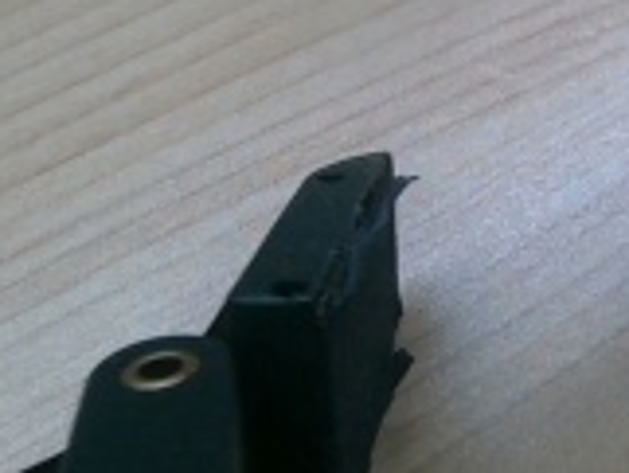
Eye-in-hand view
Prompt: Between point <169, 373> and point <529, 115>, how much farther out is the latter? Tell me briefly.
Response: Taking point <169, 373> as the reference, point <529, 115> is farther away by 5 cm.

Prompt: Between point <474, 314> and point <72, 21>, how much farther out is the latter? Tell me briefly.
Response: Taking point <474, 314> as the reference, point <72, 21> is farther away by 4 cm.

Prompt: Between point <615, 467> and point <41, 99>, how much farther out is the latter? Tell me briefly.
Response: Taking point <615, 467> as the reference, point <41, 99> is farther away by 4 cm.

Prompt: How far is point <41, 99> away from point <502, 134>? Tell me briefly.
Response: A string stretched from point <41, 99> to point <502, 134> would measure 7 cm.

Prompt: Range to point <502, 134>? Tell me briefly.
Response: In this image, the depth of point <502, 134> is roughly 12 cm.

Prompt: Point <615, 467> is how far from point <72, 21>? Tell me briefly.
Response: Measured point to point, point <72, 21> and point <615, 467> are 11 cm apart.

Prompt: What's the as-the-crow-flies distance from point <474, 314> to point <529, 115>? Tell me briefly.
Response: The Euclidean distance from point <474, 314> to point <529, 115> measures 3 cm.

